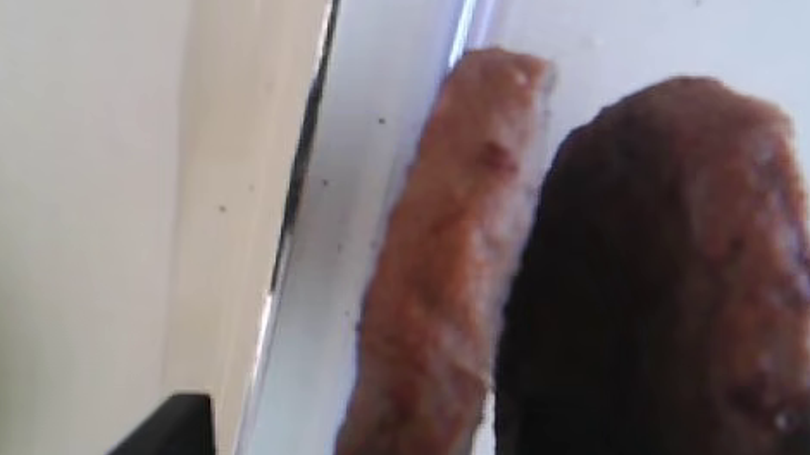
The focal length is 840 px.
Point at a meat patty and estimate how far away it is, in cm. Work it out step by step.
Position in the image: (459, 224)
Endpoints: (359, 336), (491, 369)
Size in pixels = √((491 - 359)² + (369 - 336)²) = 136 px
Real size ≈ 1.5 cm
Distance = focal length · real size / size in pixels = 840 · 1.5 / 136 = 9.3 cm
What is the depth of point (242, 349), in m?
0.189
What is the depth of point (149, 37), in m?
0.162
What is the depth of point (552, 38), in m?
0.165
